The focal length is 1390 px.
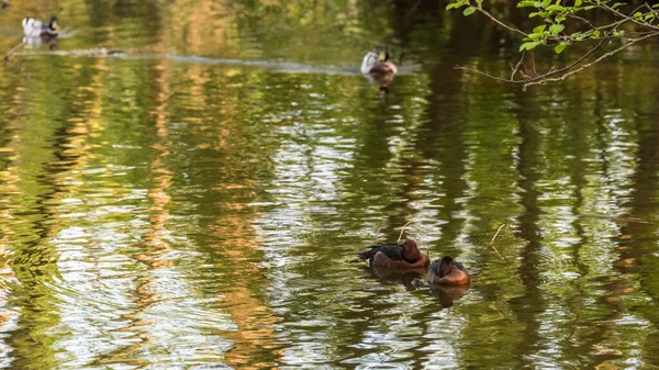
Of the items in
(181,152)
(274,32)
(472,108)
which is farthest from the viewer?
(274,32)

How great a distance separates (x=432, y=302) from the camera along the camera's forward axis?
14.5 metres

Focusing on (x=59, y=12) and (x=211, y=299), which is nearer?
(x=211, y=299)

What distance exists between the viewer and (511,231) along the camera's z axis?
57.7 ft

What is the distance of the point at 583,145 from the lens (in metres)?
24.4

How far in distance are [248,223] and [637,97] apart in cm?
1510

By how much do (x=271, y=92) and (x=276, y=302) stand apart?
56.7 ft

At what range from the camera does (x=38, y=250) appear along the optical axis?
54.0 ft

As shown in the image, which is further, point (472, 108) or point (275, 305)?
point (472, 108)

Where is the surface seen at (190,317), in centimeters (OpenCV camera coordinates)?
(-137, 131, 1366)

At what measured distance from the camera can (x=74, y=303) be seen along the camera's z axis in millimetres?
14180

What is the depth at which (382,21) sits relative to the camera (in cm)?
4956

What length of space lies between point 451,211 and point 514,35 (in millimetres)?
27417

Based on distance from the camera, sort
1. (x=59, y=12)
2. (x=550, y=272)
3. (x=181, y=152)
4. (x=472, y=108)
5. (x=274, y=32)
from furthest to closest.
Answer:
(x=59, y=12) > (x=274, y=32) > (x=472, y=108) > (x=181, y=152) > (x=550, y=272)

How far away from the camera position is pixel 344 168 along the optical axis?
2220cm

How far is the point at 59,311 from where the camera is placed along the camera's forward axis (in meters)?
13.9

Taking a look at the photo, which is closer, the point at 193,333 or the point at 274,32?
the point at 193,333

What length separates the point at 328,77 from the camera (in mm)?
33812

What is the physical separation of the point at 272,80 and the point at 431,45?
9920 millimetres

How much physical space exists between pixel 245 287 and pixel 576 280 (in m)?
3.60

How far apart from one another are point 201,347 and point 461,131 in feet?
46.9

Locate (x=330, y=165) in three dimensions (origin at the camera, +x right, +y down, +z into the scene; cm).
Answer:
(1, -32, 2252)

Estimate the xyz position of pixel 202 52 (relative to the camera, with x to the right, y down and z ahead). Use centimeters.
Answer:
(-353, -370, 3856)
